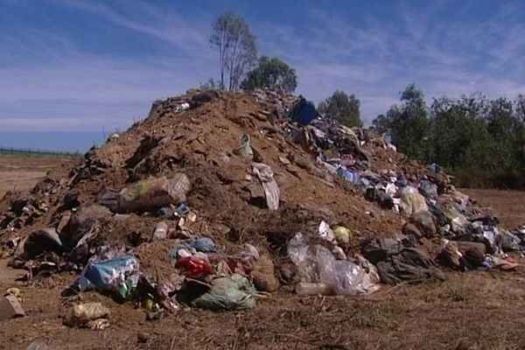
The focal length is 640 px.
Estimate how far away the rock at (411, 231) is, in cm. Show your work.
Edge pixels: (402, 227), (423, 234)
Physical size ≈ 30.1 cm
Size in pixels = √((423 - 402)² + (234 - 227)²) = 22 px
Depth = focal length × physical size / size in pixels = 640 × 30.1 / 22 = 875.6 cm
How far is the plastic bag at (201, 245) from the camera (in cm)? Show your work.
Edge pixels: (187, 244), (216, 244)
Physical size ≈ 30.4 cm
Size in pixels = 216 - 187 = 29 px
Depth = focal length × physical size / size in pixels = 640 × 30.4 / 29 = 670.9 cm
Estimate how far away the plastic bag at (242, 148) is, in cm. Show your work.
Edge pixels: (244, 134), (244, 158)
Physical size ≈ 35.4 cm
Size in pixels = 158 - 134 = 24 px
Depth = focal length × physical size / size in pixels = 640 × 35.4 / 24 = 944.0 cm
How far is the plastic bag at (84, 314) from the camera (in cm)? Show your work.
Edge pixels: (65, 315), (109, 314)
Physical size ≈ 36.5 cm
Size in pixels = √((109 - 65)² + (315 - 314)²) = 44 px
Depth = focal length × physical size / size in pixels = 640 × 36.5 / 44 = 530.9 cm
